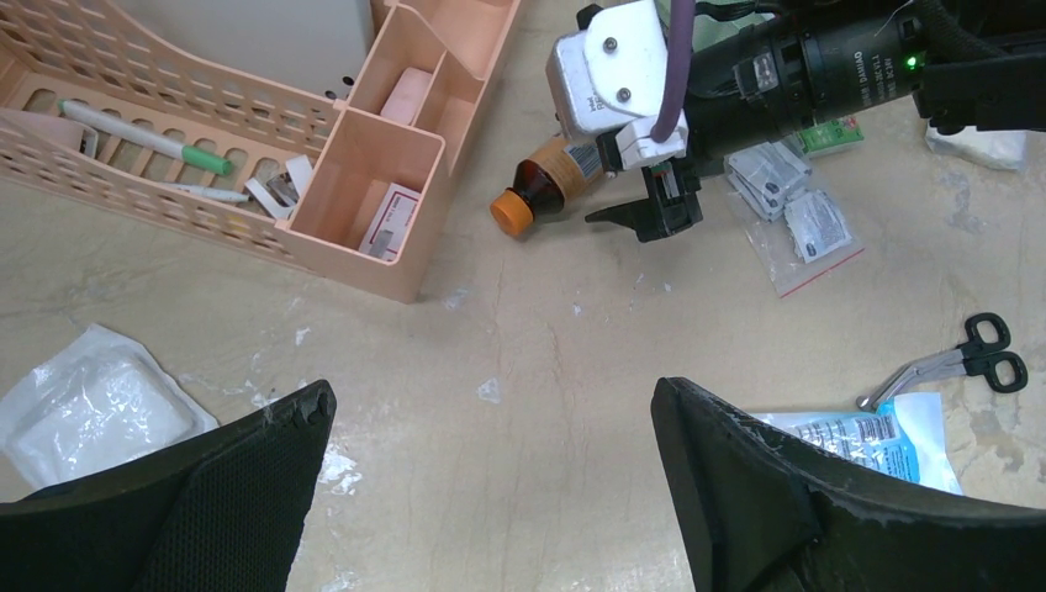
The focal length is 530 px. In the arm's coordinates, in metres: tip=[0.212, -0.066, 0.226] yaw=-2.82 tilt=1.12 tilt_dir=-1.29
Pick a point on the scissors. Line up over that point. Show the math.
Scissors: pixel (978, 357)
Where the gripper would land: (485, 428)
Gap right in the picture ≈ 0.378 m
Gap up in the picture ≈ 0.056 m
Picture right, in the arm's axes = (cos(yaw), sin(yaw)) = (cos(-2.82), sin(-2.82)) = (-0.949, -0.316)
Picture up, in the arm's axes = (-sin(yaw), cos(yaw)) = (0.316, -0.949)
Move = gap right · picture right + gap up · picture up = 0.378 · (-0.949, -0.316) + 0.056 · (0.316, -0.949) = (-0.341, -0.173) m
Goal = tip + move = (0.212, -0.066) + (-0.341, -0.173) = (-0.129, -0.239) m
Length of the move = √((-0.341)² + (-0.173)²) = 0.382 m
Lined up already (within 0.02 m)? 0.382 ≥ 0.02, so no
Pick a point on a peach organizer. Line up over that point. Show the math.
Peach organizer: pixel (82, 54)
Where the gripper would land: (485, 428)
Gap right in the picture ≈ -0.269 m
Gap up in the picture ≈ 0.230 m
Picture right, in the arm's axes = (cos(yaw), sin(yaw)) = (cos(-2.82), sin(-2.82)) = (-0.949, -0.316)
Picture up, in the arm's axes = (-sin(yaw), cos(yaw)) = (0.316, -0.949)
Move = gap right · picture right + gap up · picture up = -0.269 · (-0.949, -0.316) + 0.230 · (0.316, -0.949) = (0.328, -0.133) m
Goal = tip + move = (0.212, -0.066) + (0.328, -0.133) = (0.540, -0.199) m
Length of the move = √(0.328² + (-0.133)²) = 0.354 m
Lined up already (within 0.02 m)? 0.354 ≥ 0.02, so no
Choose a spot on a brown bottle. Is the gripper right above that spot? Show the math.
Brown bottle: pixel (560, 169)
Where the gripper would land: (485, 428)
Gap right in the picture ≈ 0.045 m
Gap up in the picture ≈ 0.170 m
Picture right, in the arm's axes = (cos(yaw), sin(yaw)) = (cos(-2.82), sin(-2.82)) = (-0.949, -0.316)
Picture up, in the arm's axes = (-sin(yaw), cos(yaw)) = (0.316, -0.949)
Move = gap right · picture right + gap up · picture up = 0.045 · (-0.949, -0.316) + 0.170 · (0.316, -0.949) = (0.011, -0.176) m
Goal = tip + move = (0.212, -0.066) + (0.011, -0.176) = (0.223, -0.242) m
Length of the move = √(0.011² + (-0.176)²) = 0.176 m
Lined up (within 0.02 m)? 0.176 ≥ 0.02, so no
